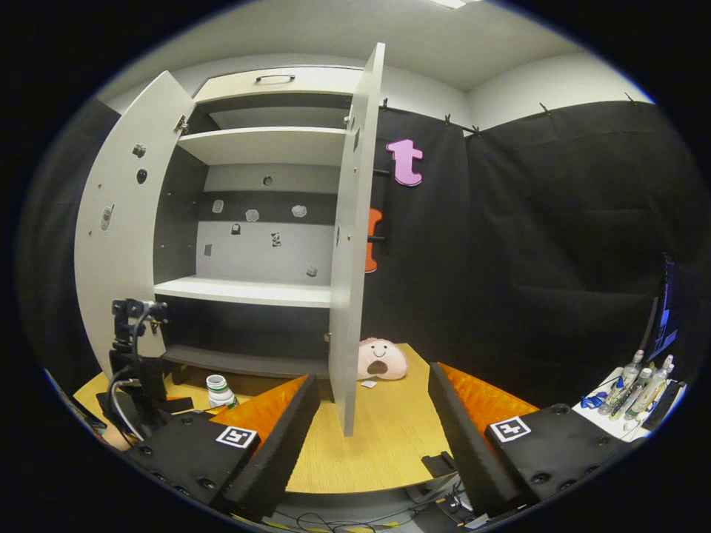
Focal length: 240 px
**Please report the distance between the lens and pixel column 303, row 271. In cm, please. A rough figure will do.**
84 centimetres.

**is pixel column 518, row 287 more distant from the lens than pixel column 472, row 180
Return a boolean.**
False

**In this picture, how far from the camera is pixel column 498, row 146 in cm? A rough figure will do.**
99 centimetres.

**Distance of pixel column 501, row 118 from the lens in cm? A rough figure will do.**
108 centimetres.

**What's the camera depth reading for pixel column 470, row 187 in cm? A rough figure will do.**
114 centimetres.

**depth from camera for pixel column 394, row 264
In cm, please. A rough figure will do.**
105 centimetres.

